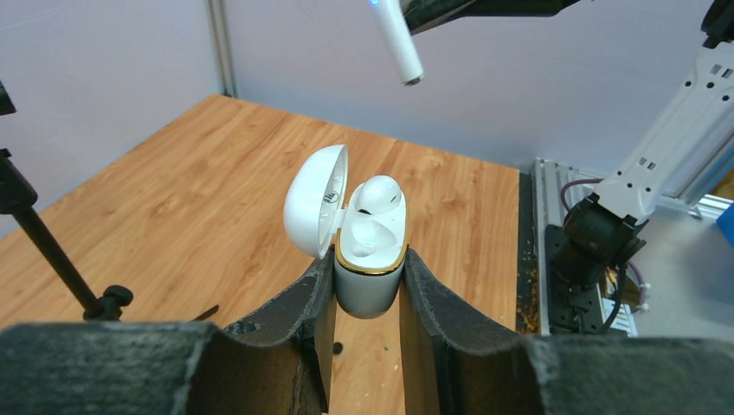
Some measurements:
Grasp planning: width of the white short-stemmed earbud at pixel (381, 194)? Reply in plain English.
Roughly 0.6 inches.
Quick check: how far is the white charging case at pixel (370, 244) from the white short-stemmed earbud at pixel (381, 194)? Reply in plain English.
Looks like 1.0 inches.
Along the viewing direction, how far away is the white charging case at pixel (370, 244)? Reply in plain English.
I'd estimate 4.5 inches.
